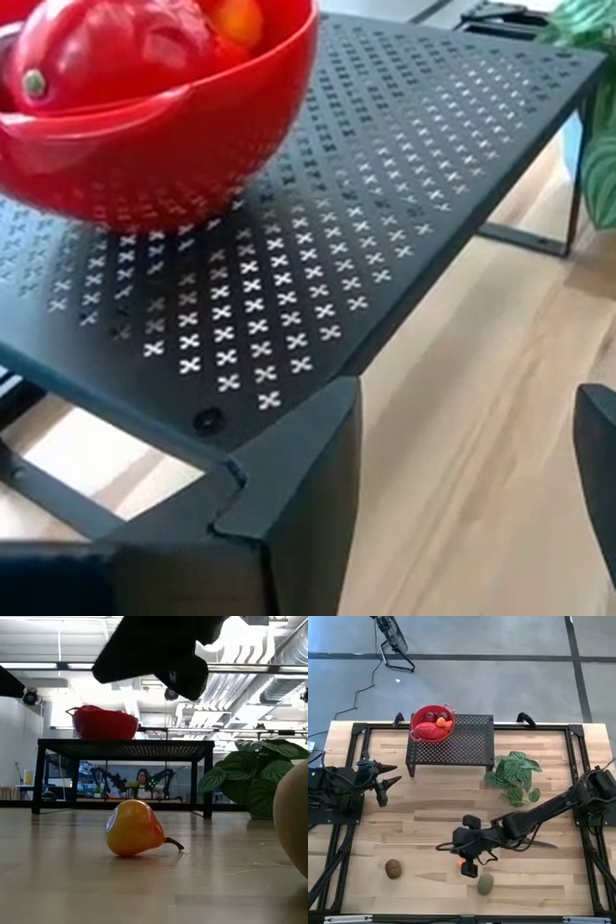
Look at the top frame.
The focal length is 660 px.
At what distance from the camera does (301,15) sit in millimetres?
272

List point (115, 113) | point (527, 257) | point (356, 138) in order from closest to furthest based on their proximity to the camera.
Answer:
1. point (115, 113)
2. point (356, 138)
3. point (527, 257)

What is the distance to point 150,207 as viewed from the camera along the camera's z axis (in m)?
0.245

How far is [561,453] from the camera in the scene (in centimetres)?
32.3

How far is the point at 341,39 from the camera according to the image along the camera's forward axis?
422 mm

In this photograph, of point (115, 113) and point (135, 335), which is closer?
point (115, 113)

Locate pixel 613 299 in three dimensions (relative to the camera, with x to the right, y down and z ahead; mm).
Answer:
(195, -6, 401)

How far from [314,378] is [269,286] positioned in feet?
0.164

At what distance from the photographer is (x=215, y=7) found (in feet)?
0.898

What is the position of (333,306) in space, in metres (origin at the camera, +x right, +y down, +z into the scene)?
(0.009, 0.000, 0.229)

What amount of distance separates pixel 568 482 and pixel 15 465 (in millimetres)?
291

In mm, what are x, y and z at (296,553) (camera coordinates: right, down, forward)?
(-1, 26, 71)

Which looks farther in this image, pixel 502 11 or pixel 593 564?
pixel 502 11

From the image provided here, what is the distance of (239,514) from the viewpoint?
0.066 meters

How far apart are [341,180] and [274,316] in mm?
89

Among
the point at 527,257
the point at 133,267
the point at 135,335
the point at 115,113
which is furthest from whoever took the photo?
the point at 527,257

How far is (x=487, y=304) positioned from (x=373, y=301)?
0.211m

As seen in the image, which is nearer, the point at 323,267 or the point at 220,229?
the point at 323,267

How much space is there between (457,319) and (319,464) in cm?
34.6

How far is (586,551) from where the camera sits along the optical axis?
28.2 cm

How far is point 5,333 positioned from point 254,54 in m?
0.155

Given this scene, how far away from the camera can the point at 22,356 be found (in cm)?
23.5

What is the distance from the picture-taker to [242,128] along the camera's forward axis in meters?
0.226
